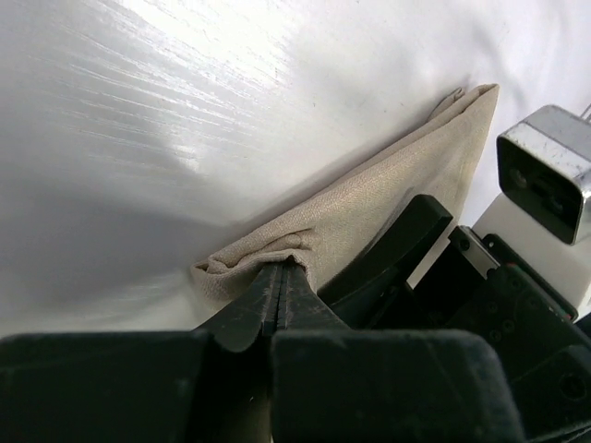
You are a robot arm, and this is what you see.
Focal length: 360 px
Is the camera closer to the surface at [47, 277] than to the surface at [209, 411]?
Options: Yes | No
No
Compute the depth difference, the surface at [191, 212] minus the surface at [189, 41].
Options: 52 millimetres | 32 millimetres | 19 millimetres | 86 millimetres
32 millimetres
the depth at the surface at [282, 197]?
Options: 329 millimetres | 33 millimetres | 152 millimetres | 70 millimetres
152 millimetres
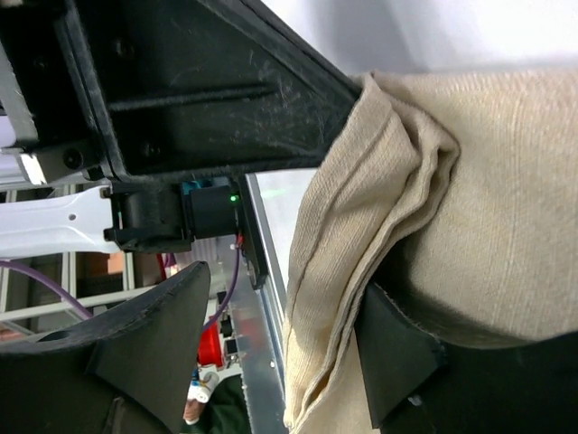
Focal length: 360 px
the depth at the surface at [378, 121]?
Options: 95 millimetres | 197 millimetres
95 millimetres
